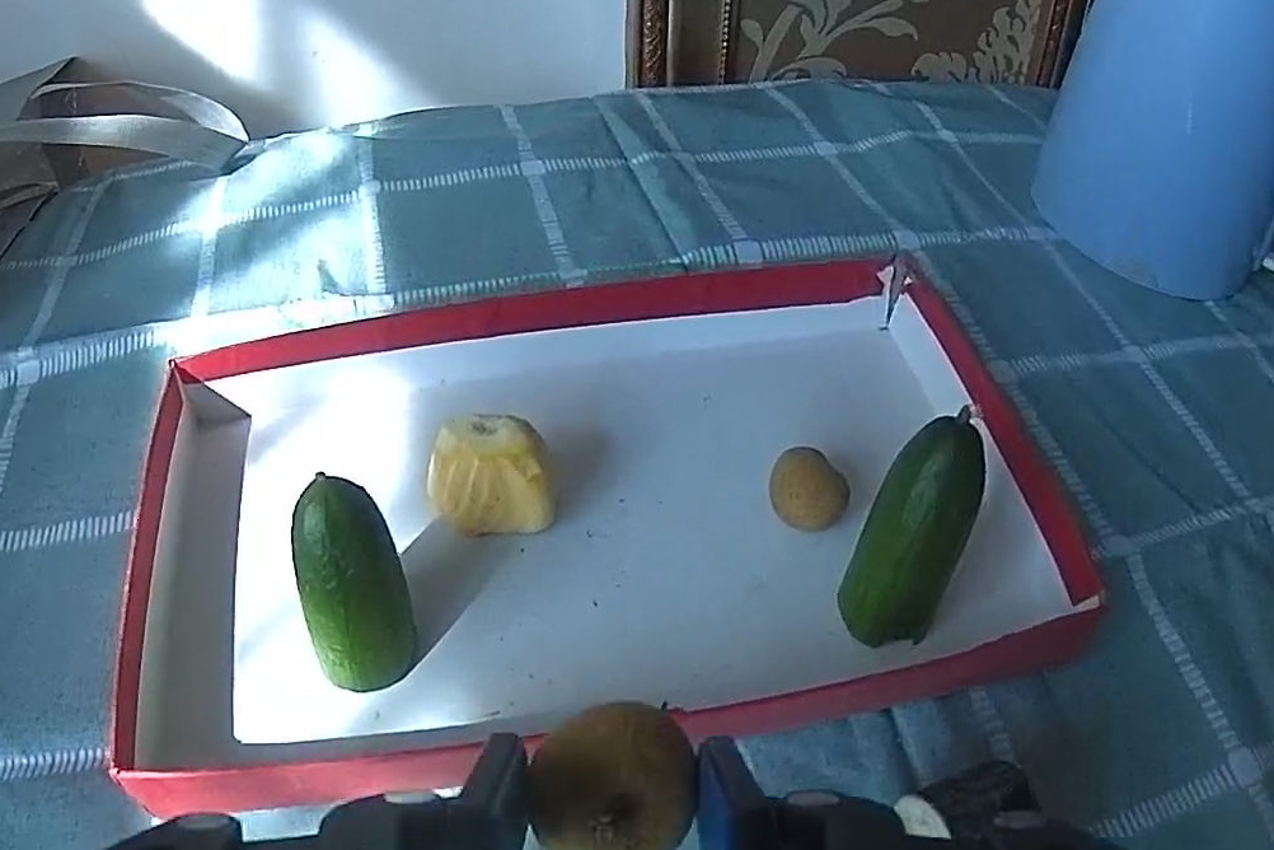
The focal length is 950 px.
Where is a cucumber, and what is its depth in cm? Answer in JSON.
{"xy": [924, 507], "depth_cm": 27.7}
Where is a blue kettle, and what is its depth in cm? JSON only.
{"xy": [1171, 168], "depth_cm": 41.5}
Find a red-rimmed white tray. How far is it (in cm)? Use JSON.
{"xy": [670, 587], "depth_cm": 32.2}
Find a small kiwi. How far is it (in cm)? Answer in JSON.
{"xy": [614, 776], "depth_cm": 14.1}
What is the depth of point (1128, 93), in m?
0.41
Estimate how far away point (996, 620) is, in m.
0.31
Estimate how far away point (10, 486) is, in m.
0.35
